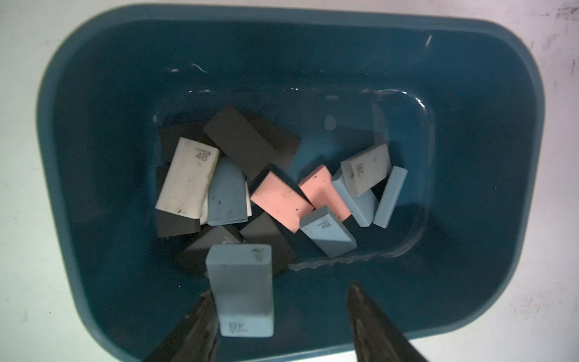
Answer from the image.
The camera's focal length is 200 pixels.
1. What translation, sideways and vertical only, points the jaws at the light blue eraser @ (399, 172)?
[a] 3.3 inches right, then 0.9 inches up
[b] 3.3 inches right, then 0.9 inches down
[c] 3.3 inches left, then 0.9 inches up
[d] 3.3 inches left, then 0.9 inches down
a
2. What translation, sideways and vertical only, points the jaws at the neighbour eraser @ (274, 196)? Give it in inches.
0.4 inches left, then 0.3 inches up.
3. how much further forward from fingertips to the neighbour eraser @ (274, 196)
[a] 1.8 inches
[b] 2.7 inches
b
